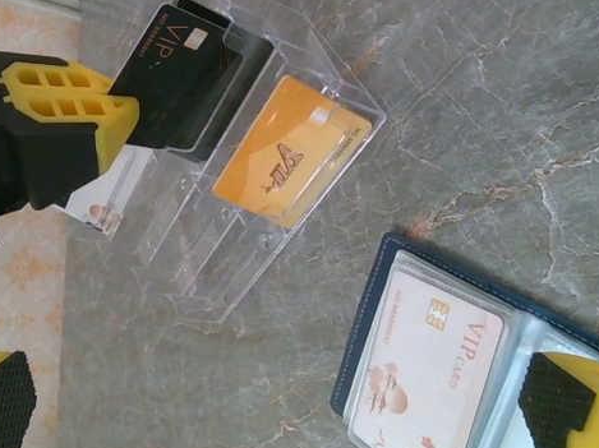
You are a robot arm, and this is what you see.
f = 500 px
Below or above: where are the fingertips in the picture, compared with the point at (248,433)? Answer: above
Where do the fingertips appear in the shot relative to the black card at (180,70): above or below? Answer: below
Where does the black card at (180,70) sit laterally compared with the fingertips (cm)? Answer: left: 4.8 centimeters
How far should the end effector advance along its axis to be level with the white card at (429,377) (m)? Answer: approx. 0.088 meters
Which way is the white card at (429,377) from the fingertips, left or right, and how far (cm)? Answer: right: 6.7 centimeters
